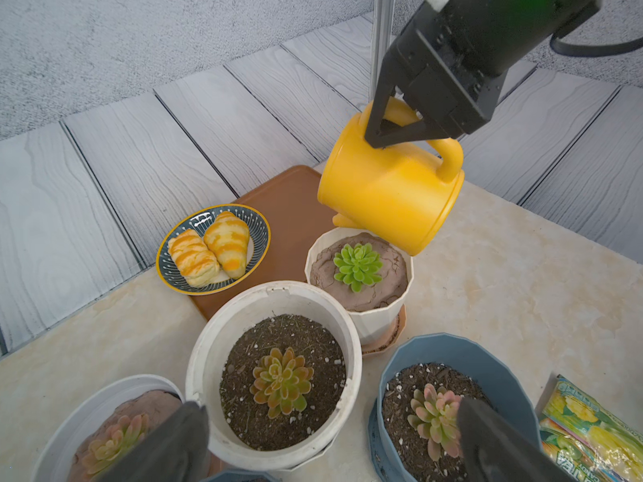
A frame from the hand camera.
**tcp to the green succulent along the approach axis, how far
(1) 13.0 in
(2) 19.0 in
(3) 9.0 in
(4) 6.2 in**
3

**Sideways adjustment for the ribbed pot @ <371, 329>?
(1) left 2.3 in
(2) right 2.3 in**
2

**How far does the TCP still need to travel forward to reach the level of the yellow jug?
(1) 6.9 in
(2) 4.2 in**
1

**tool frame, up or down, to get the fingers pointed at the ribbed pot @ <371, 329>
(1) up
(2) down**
2

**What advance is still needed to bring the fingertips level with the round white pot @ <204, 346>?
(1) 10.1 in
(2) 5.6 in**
2

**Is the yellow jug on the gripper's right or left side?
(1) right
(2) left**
1

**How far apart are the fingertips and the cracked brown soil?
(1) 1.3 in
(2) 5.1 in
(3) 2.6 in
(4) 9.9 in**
4

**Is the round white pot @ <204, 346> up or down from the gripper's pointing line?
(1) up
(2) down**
2

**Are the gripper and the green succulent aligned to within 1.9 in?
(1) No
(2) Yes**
1

